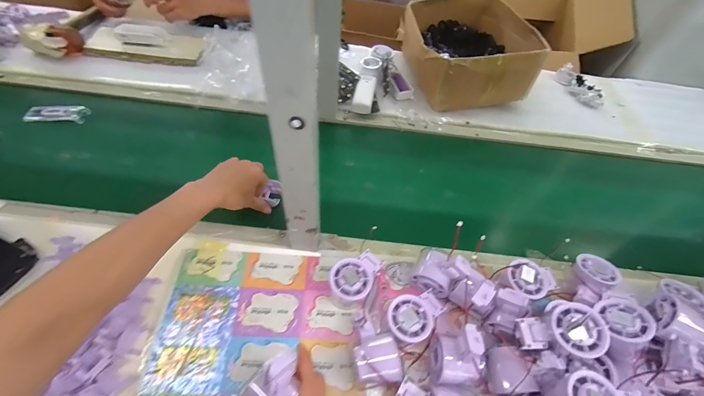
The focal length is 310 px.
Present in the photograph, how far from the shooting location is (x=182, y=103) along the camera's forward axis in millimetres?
683

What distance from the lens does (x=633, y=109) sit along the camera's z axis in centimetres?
82.1

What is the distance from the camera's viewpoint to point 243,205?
1.610 ft

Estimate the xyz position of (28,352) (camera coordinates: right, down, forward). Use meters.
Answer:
(-0.247, 0.118, 0.236)

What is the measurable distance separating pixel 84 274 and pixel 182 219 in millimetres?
110

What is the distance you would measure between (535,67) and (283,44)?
0.676 meters

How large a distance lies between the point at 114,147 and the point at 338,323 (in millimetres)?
557

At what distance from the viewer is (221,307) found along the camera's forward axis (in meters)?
0.431

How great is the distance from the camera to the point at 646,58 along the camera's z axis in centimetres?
93.2

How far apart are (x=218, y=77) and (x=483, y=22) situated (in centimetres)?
71.6

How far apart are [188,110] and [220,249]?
370 millimetres

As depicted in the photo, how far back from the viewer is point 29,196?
0.557 m

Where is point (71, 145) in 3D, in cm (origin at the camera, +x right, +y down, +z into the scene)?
(-55.2, -10.4, 60.8)

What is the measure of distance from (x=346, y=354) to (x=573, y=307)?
11.39 inches

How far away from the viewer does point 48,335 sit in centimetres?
24.8

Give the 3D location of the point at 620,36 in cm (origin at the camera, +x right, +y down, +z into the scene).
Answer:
(81.7, -49.2, 94.0)

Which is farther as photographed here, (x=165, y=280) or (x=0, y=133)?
(x=0, y=133)

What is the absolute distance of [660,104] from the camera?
862 millimetres

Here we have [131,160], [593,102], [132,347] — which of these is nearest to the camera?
[132,347]

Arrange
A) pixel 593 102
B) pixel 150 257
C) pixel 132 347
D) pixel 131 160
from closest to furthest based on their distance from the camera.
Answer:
1. pixel 150 257
2. pixel 132 347
3. pixel 131 160
4. pixel 593 102

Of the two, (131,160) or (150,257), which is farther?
(131,160)

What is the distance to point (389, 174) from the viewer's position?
0.626 metres
